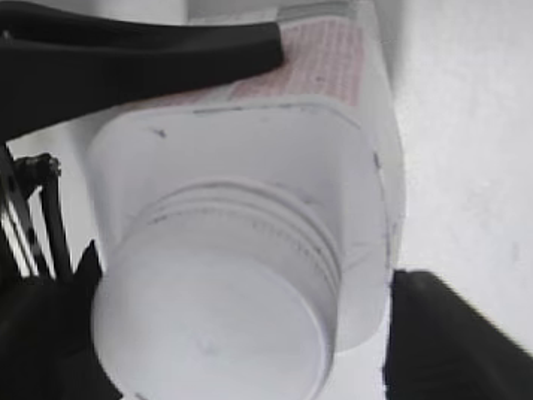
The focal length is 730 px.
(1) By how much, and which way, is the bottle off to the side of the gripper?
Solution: right: 0.005 m
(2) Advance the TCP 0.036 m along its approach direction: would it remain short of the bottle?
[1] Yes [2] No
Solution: [2] No
